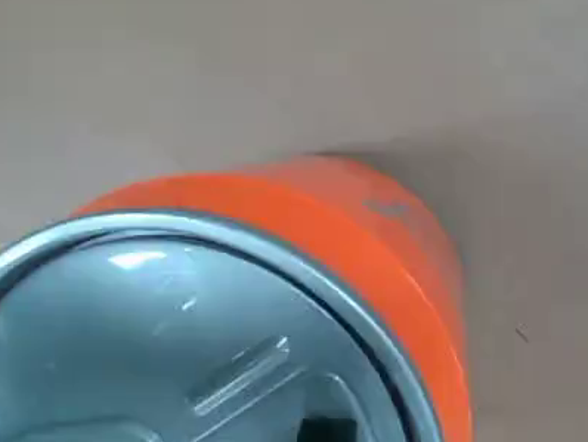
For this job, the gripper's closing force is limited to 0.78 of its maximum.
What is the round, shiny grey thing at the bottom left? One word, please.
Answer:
Lid
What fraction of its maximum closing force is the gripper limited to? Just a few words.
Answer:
0.78 of maximum
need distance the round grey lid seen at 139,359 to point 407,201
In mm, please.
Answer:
Roughly 173 mm.
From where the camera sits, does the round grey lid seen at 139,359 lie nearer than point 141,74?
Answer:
Yes.
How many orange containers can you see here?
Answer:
Just one
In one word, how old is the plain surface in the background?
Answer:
Unknown
